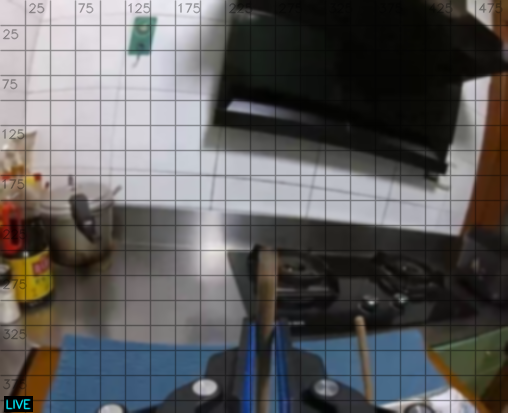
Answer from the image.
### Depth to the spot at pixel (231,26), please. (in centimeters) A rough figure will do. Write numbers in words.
Seventy-six centimetres

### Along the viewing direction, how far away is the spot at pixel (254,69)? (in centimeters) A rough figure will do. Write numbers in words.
Eighty-two centimetres

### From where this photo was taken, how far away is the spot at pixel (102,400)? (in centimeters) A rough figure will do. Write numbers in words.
Thirty-two centimetres

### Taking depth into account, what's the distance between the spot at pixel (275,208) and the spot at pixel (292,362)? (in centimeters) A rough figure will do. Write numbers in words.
Ninety-four centimetres

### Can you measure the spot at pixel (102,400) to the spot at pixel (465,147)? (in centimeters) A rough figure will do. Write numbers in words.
One hundred fifty-two centimetres

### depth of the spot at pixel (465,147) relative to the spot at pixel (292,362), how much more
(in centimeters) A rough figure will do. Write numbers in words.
One hundred five centimetres

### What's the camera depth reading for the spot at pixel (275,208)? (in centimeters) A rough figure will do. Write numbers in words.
One hundred two centimetres

